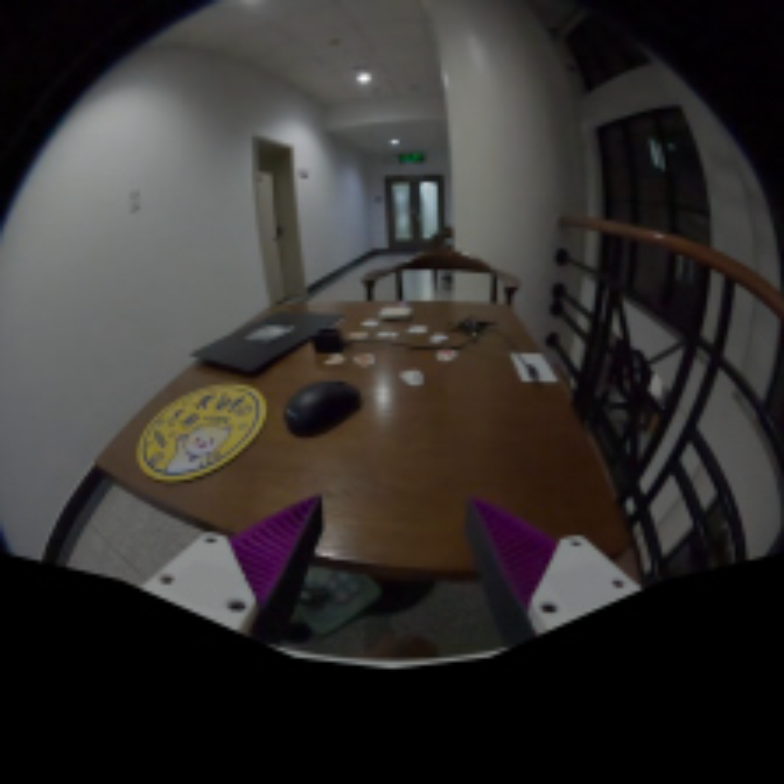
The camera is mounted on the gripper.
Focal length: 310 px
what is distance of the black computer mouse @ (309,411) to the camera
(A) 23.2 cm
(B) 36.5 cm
B
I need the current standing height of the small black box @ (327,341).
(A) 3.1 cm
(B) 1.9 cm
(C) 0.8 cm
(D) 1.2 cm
A
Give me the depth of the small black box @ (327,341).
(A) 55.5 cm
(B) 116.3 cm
A
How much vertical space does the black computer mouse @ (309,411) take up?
3.2 cm.
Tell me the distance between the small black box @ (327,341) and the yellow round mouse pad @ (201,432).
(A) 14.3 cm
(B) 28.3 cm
B
